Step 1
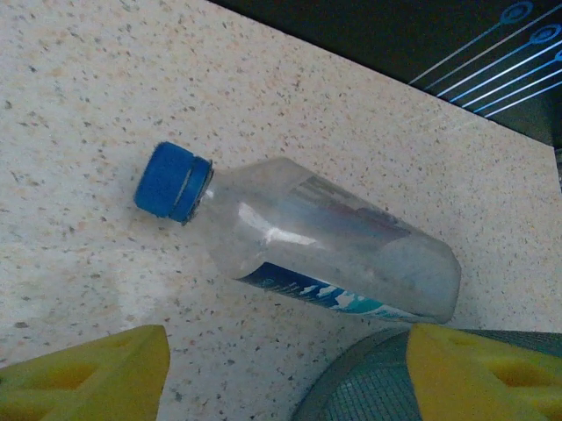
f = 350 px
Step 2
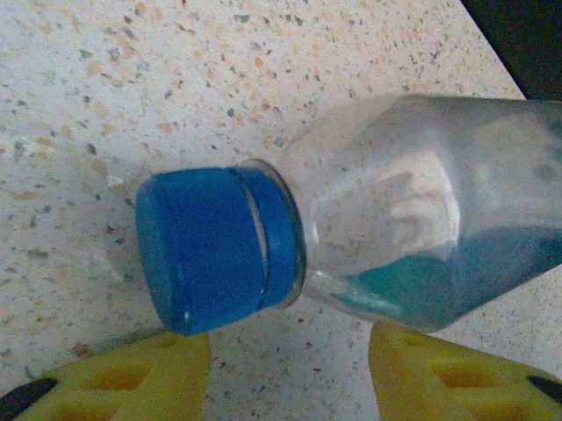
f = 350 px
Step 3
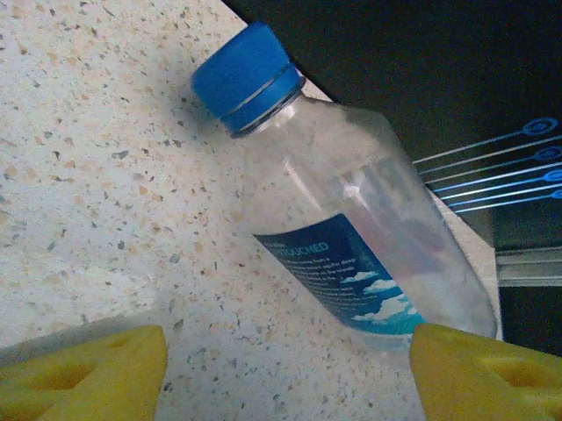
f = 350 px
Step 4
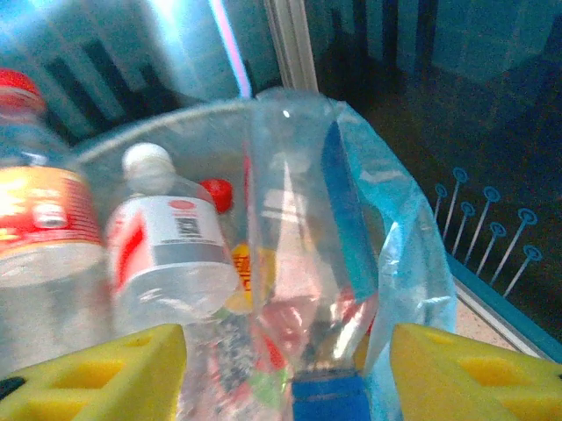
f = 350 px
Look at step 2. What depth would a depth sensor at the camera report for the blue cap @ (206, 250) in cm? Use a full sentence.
Looking through the camera, the blue cap @ (206, 250) is about 5.8cm away.

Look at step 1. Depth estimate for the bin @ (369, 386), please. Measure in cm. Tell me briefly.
The depth of the bin @ (369, 386) is 16.5cm.

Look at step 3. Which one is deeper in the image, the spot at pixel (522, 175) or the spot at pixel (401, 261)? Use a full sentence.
Of the spot at pixel (401, 261) and the spot at pixel (522, 175), the more distant from the viewpoint is the spot at pixel (522, 175).

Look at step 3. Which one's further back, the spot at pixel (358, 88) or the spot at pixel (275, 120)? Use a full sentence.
Of the two, the spot at pixel (358, 88) and the spot at pixel (275, 120), the farther is the spot at pixel (358, 88).

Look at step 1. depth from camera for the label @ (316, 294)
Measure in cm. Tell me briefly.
Looking through the camera, the label @ (316, 294) is about 15.1cm away.

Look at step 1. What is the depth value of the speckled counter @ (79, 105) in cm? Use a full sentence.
From the look of it, the speckled counter @ (79, 105) is 15.8cm from the camera.

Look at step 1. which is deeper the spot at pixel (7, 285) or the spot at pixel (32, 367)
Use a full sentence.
Checking the spot at pixel (7, 285) against the spot at pixel (32, 367), the farther from the camera turns out to be the spot at pixel (7, 285).

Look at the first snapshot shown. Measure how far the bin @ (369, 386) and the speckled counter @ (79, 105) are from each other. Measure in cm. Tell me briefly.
Straight-line distance, the bin @ (369, 386) to the speckled counter @ (79, 105): 19.1cm.

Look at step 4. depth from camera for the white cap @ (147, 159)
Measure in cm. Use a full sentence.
The distance between the camera and the white cap @ (147, 159) comes out to 23.2cm.

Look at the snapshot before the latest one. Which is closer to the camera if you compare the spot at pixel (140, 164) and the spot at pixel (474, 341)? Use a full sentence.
Comparing the spot at pixel (140, 164) and the spot at pixel (474, 341), the smaller distance from the camera belongs to the spot at pixel (474, 341).

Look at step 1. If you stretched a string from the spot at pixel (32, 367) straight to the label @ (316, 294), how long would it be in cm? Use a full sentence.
As the crow flies, the spot at pixel (32, 367) to the label @ (316, 294) is 10.6cm.

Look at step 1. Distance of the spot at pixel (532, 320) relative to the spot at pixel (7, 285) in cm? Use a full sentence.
The distance from the spot at pixel (7, 285) to the spot at pixel (532, 320) is 39.3cm.

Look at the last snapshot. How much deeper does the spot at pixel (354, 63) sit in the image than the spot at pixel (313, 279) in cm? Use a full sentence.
The extra depth of the spot at pixel (354, 63) over the spot at pixel (313, 279) is 26.0cm.

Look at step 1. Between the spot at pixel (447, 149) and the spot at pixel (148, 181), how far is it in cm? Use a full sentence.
Measured point to point, the spot at pixel (148, 181) and the spot at pixel (447, 149) are 26.1cm apart.

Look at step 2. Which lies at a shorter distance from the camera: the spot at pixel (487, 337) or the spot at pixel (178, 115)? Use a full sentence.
Of the spot at pixel (487, 337) and the spot at pixel (178, 115), the camera is closer to the spot at pixel (178, 115).

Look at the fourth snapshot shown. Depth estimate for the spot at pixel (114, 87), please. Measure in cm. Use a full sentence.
From the look of it, the spot at pixel (114, 87) is 40.5cm from the camera.

